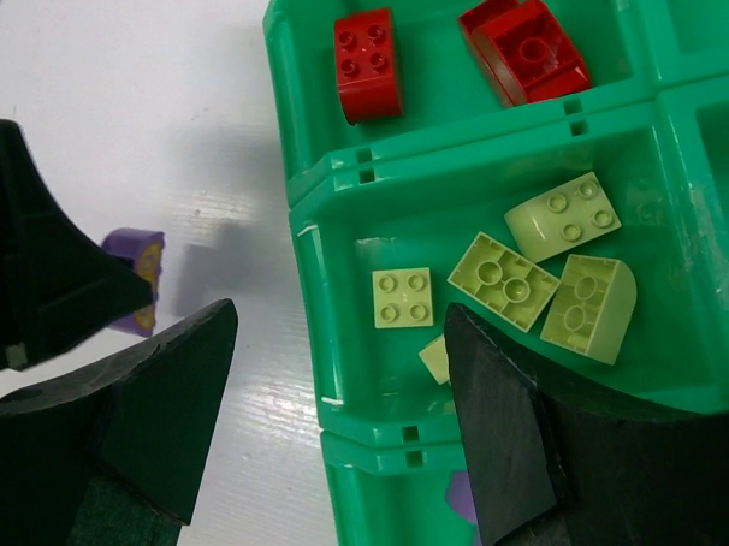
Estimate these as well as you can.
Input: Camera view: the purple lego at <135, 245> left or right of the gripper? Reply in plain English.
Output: I'd say left.
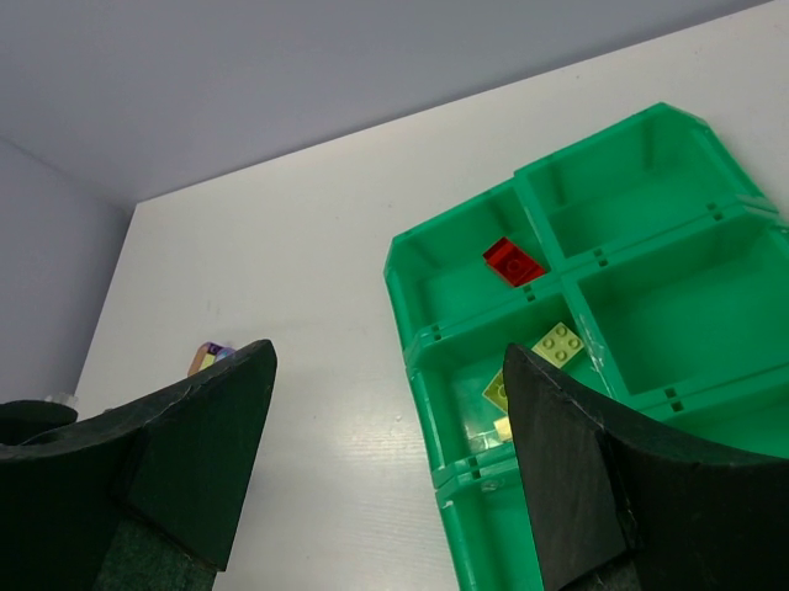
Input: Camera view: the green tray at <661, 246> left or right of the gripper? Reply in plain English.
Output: I'd say right.
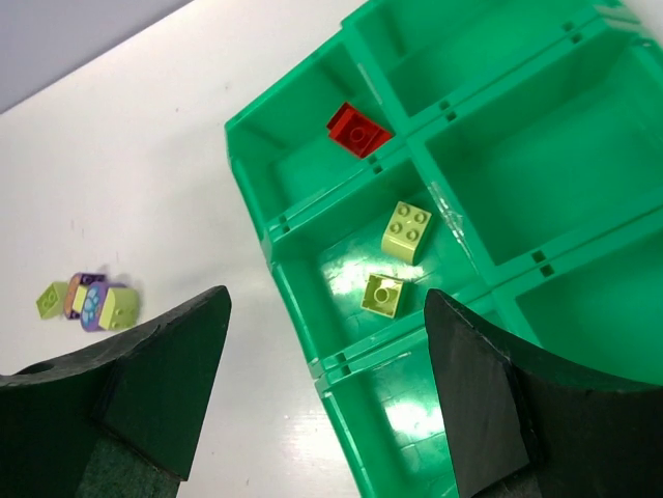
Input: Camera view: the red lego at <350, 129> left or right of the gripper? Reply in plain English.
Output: I'd say right.
